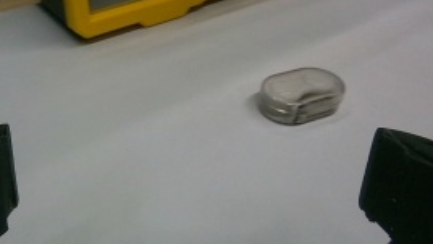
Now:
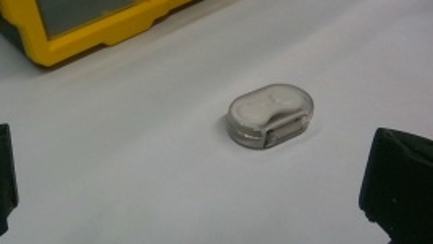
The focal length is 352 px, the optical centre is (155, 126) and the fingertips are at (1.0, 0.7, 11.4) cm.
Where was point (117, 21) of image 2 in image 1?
[155, 4]
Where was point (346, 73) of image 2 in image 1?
[377, 67]
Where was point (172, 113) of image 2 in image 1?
[204, 89]
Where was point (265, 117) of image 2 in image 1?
[297, 94]
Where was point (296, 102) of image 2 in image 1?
[328, 84]
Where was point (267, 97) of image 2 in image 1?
[299, 78]
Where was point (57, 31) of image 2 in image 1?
[99, 6]
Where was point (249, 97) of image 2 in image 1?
[282, 76]
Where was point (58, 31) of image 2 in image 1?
[100, 6]
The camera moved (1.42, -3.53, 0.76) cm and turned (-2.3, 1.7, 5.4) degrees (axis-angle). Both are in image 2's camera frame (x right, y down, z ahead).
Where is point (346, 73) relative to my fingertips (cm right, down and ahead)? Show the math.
In image 1: (377, 67)
Lens distortion: small
With the camera's turn undone = (377, 67) rotated by (2.3, -1.7, -5.4) degrees = (357, 34)
Shift in y = 34 - 73 = -39 px
Pixels from centre = 34 - 126 = -92 px
Depth = (focal length · move down - pixels from centre · move ahead) / shift = (352 · (-3.53) - (-92) · 0.76) / (-39) = (-1242.56 - (-69.92)) / (-39) = -1172.64 / (-39) = 30.1 cm
Right of the camera = (x - centre x) · depth / focal length = (346 - 155) · 30.1 / 352 = 16.3 cm
Down from the camera = (y - centre y) · depth / focal length = (73 - 126) · 30.1 / 352 = -4.5 cm
From the fingertips = (right, down, depth) - fingertips = (16.3, -4.5, 30.1) - (1.0, 0.7, 11.4) = (15.3, -5.2, 18.7) cm
Between the fingers? no
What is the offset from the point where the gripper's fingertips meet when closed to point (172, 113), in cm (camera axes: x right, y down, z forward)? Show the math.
In image 1: (204, 89)
Lens distortion: small
With the camera's turn undone = (204, 89) rotated by (2.3, -1.7, -5.4) degrees = (189, 71)
Shift in y = 71 - 113 = -42 px
Pixels from centre = 71 - 126 = -55 px
Depth = (focal length · move down - pixels from centre · move ahead) / shift = (352 · (-3.53) - (-55) · 0.76) / (-42) = (-1242.56 - (-41.8)) / (-42) = -1200.76 / (-42) = 28.6 cm
Right of the camera = (x - centre x) · depth / focal length = (172 - 155) · 28.6 / 352 = 1.4 cm
Down from the camera = (y - centre y) · depth / focal length = (113 - 126) · 28.6 / 352 = -1.1 cm
From the fingertips = (right, down, depth) - fingertips = (1.4, -1.1, 28.6) - (1.0, 0.7, 11.4) = (0.4, -1.8, 17.2) cm
Between the fingers? no
